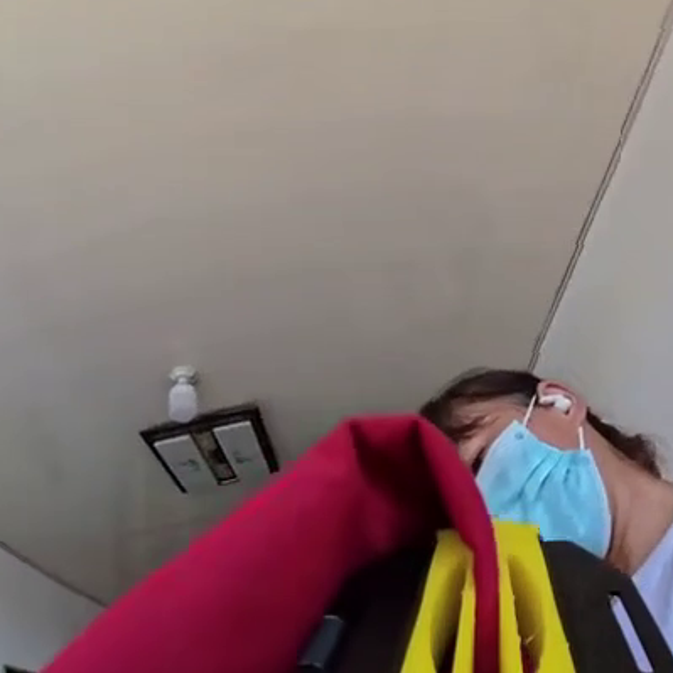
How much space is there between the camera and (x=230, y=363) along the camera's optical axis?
2895 mm

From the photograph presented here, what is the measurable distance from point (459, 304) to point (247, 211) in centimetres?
132.5

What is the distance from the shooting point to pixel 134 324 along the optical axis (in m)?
2.575

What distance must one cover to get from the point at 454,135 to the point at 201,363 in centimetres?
180.2

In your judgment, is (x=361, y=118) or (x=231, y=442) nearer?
(x=361, y=118)

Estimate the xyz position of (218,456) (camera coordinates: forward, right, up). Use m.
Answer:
(3.395, -0.873, -0.809)

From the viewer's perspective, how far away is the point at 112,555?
4107 millimetres

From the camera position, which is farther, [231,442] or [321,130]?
[231,442]

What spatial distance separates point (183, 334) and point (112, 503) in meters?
1.819

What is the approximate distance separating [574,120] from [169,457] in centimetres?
317.7

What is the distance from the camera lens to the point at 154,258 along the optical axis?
2349 mm

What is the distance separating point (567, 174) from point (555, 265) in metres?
0.612

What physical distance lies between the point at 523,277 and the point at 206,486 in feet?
9.025

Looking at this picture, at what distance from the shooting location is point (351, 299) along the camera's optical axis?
272.8 centimetres

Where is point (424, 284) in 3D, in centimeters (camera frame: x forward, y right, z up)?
(271.0, 47.4, 30.2)

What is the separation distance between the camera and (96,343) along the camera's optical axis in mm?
2587

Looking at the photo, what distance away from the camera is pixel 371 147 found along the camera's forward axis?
214.3 cm

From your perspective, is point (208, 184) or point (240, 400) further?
point (240, 400)

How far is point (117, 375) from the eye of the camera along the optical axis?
9.083 ft

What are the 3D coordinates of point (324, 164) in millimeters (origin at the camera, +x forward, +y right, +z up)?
(2175, -79, 774)

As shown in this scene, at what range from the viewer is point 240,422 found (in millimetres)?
3207
